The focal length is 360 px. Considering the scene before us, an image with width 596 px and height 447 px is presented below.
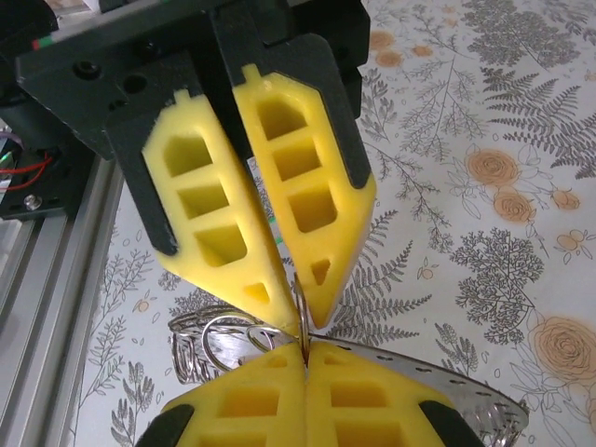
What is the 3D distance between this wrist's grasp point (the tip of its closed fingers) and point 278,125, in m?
0.06

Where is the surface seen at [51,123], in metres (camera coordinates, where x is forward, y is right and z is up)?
(0.331, -0.230, 0.092)

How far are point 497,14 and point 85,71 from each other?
48.5cm

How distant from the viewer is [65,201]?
1.036 feet

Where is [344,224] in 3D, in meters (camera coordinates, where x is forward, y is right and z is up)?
(0.088, 0.010, 0.000)

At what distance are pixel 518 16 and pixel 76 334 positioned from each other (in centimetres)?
54.6

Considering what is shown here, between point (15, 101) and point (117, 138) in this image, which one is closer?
point (117, 138)

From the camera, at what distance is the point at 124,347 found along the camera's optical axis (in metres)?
0.25

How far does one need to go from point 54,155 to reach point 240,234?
341 mm

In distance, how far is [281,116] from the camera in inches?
3.70

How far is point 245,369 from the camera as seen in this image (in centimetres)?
7.7

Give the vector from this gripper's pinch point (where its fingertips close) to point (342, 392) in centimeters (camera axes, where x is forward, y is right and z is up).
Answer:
(-2.2, 0.7, 0.2)

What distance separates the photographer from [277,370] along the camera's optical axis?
0.248 feet

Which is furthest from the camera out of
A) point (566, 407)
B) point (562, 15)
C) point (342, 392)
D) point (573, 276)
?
point (562, 15)

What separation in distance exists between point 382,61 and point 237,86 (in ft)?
1.16

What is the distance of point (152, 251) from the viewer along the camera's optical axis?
28.8 centimetres

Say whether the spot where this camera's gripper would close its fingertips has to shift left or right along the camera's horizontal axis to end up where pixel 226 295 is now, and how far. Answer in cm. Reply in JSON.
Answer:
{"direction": "left", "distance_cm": 1.9}

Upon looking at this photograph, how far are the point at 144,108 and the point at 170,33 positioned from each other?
0.79 inches

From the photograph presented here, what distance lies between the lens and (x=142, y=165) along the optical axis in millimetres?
88

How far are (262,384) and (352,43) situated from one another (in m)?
0.11

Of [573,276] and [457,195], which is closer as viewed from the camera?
[573,276]

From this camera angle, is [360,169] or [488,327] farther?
[488,327]

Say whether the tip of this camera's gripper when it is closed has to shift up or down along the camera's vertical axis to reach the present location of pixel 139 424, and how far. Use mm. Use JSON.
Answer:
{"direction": "down", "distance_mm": 86}

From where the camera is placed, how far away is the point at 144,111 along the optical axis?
0.09 m

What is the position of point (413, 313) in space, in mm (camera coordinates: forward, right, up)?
(238, 74, -59)

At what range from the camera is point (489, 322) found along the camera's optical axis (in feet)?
0.75

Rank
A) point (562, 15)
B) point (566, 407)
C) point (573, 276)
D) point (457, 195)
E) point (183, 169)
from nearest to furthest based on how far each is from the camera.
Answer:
1. point (183, 169)
2. point (566, 407)
3. point (573, 276)
4. point (457, 195)
5. point (562, 15)
